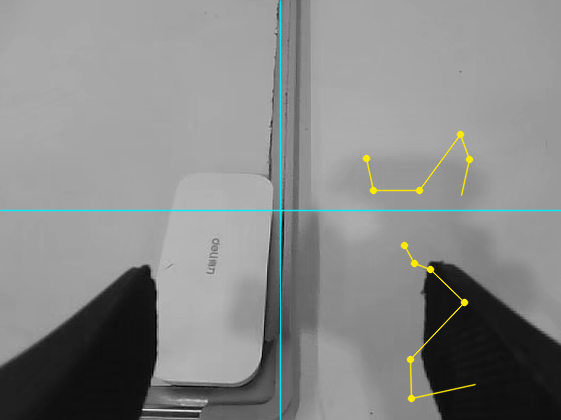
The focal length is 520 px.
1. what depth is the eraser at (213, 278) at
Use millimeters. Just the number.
273
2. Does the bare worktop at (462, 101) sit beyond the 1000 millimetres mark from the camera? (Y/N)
N
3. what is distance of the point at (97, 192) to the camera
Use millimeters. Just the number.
357
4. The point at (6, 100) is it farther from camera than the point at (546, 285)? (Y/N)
Y
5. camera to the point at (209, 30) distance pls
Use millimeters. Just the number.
455
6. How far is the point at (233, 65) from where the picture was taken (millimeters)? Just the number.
423
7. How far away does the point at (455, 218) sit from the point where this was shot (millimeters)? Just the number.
349
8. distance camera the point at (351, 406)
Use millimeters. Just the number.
280
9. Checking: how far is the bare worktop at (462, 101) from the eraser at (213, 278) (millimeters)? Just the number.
255
